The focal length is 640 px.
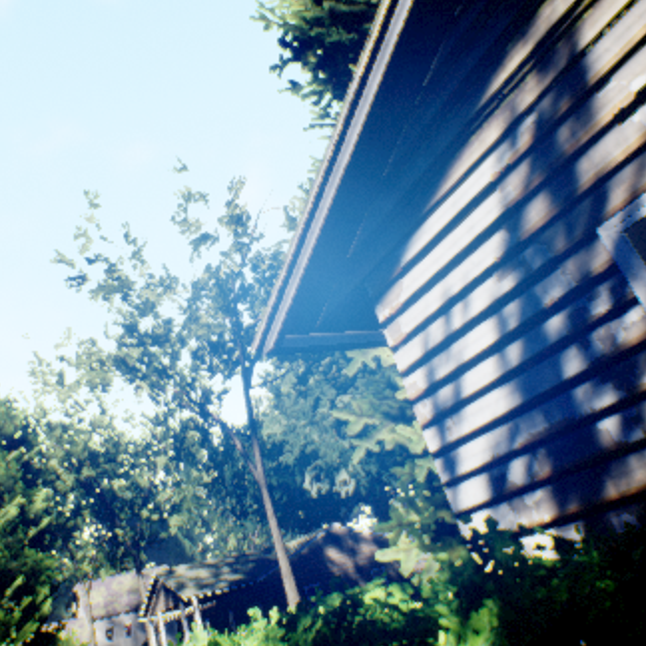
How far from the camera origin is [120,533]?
178 ft

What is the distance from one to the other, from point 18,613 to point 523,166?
3135 cm

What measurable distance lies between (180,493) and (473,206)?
60.7 meters

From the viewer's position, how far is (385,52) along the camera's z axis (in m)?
4.65

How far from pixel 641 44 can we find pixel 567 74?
0.45m

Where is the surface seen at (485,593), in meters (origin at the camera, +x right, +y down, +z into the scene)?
(0.59, 1.02, 2.62)

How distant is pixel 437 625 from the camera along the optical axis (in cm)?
322

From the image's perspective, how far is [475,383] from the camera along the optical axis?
4862 millimetres

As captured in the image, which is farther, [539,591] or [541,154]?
[541,154]

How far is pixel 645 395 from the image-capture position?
3.84m

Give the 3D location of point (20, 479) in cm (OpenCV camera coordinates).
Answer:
(-1579, 809, 3190)

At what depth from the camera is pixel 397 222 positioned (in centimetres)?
546

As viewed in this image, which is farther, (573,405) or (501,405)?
(501,405)

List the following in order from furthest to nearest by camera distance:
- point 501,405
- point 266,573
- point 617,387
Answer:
point 266,573 → point 501,405 → point 617,387

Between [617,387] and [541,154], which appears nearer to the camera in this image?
[617,387]

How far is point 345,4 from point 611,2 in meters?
11.3

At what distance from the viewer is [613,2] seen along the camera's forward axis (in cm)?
380

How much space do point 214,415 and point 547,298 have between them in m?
32.8

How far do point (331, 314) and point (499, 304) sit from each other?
81.5 inches

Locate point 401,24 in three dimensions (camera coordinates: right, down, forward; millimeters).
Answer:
(534, -2116, 4491)

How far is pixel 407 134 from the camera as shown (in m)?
5.29

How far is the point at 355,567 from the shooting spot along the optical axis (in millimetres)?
42801

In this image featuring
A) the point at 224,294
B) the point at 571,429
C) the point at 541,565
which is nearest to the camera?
the point at 541,565
